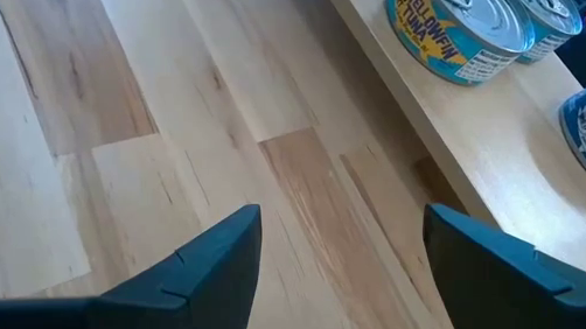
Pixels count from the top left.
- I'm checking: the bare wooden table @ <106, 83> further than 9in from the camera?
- no
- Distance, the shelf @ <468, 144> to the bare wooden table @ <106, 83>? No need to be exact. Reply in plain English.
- That's roughly 7in.
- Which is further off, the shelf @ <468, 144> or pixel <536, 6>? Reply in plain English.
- I think pixel <536, 6>.
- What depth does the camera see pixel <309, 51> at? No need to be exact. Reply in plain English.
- Depth: 10in.
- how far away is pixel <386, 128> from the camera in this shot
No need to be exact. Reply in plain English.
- Somewhere near 10in.
